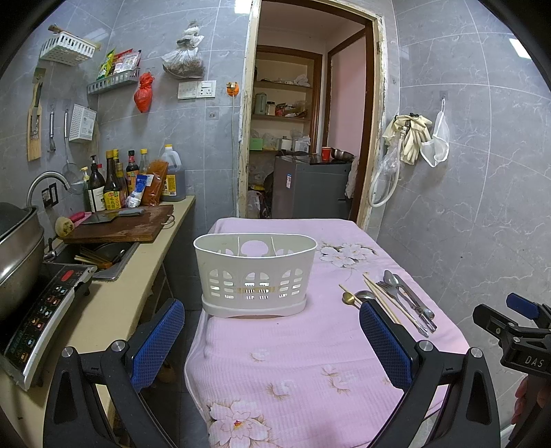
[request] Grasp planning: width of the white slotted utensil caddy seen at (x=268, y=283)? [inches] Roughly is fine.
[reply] 7
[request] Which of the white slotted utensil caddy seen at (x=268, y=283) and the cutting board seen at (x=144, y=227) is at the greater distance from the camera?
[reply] cutting board
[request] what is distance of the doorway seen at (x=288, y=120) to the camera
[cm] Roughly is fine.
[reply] 206
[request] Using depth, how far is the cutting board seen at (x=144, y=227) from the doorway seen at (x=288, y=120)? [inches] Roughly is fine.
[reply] 81
